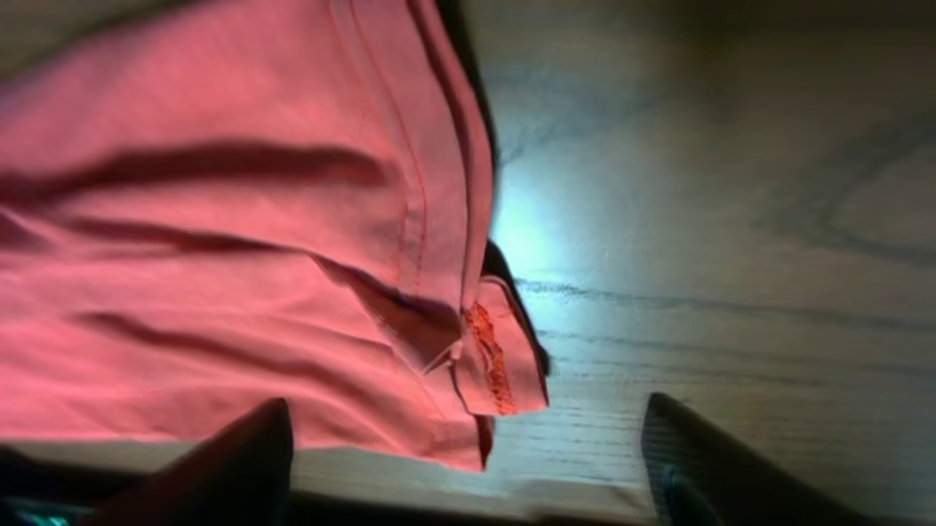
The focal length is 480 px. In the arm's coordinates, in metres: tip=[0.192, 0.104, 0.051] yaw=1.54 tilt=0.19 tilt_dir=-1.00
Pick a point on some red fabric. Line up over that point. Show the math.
Red fabric: pixel (244, 155)
Where the gripper would land: (495, 271)
Gap right in the picture: about -0.073 m
Gap up in the picture: about 0.036 m
Picture right, in the arm's axes = (cos(yaw), sin(yaw)) = (cos(1.54), sin(1.54)) = (0.031, 1.000)
Picture up, in the arm's axes = (-sin(yaw), cos(yaw)) = (-1.000, 0.031)
Move = gap right * picture right + gap up * picture up = -0.073 * (0.031, 1.000) + 0.036 * (-1.000, 0.031) = (-0.038, -0.072) m
Goal = tip + move = (0.192, 0.104) + (-0.038, -0.072) = (0.154, 0.032) m
Distance to move = sqrt((-0.038)^2 + (-0.072)^2) = 0.081 m
Lined up before the move (within 0.02 m)? 0.081 >= 0.02, so no
